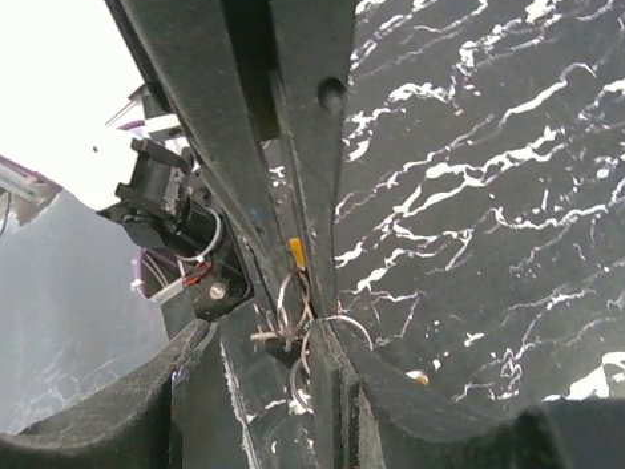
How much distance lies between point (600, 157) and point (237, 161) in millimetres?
376

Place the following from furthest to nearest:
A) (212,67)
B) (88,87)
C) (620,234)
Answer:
(88,87) → (620,234) → (212,67)

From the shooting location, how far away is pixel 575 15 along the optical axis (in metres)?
0.495

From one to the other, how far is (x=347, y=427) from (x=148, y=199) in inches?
15.35

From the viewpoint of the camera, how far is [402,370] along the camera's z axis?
42.6cm

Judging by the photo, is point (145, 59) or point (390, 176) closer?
point (145, 59)

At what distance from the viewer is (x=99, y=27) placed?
68.7 centimetres

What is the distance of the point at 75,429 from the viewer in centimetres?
7.0

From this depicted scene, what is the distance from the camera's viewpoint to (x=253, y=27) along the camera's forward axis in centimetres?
14.0

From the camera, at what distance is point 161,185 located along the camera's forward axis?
18.59 inches

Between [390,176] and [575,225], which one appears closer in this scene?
[575,225]

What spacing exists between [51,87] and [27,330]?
339mm

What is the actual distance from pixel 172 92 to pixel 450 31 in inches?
19.15

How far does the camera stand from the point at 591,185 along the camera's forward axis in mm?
423

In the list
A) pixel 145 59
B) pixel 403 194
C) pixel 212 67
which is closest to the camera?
pixel 212 67

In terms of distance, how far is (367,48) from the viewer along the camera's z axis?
599 millimetres

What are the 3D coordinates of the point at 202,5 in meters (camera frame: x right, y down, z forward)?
(-0.025, -0.053, 0.121)

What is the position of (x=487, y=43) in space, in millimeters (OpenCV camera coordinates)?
(168, -185, 527)

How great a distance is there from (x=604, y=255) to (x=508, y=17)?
0.860 ft

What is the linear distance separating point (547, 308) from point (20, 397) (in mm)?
608

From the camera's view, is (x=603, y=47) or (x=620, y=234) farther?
(x=603, y=47)

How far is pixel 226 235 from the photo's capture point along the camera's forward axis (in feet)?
1.861

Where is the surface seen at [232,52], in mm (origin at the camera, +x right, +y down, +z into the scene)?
(-20, -45, 132)
